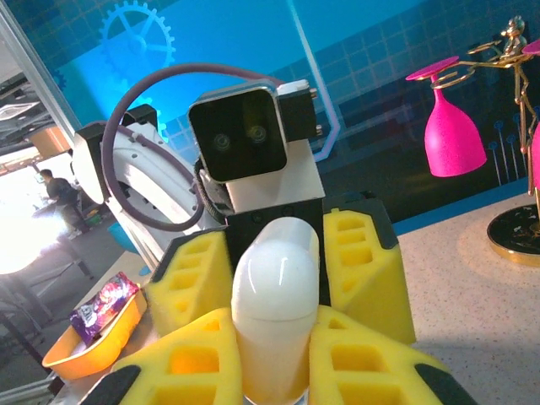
Input: Check which of pixel (214,93) and pixel (312,170) is farther from the camera. Return JSON.
Output: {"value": "pixel (312,170)"}
Input: Pixel (425,126) closer than 100 centimetres to the lens? Return JSON.
Output: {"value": true}
Input: What is the depth value of pixel (148,109)? (in centimeters) No need to be exact. Return JSON.
Output: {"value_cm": 40}
Input: From where this photo was taken, how far away is pixel (121,337)? (in centimeters) No need to be exact. Return JSON.
Output: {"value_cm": 74}
Input: How far is pixel (456,190) from where the picture was taken? (in centimeters) No need to be exact. Return JSON.
Output: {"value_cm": 74}
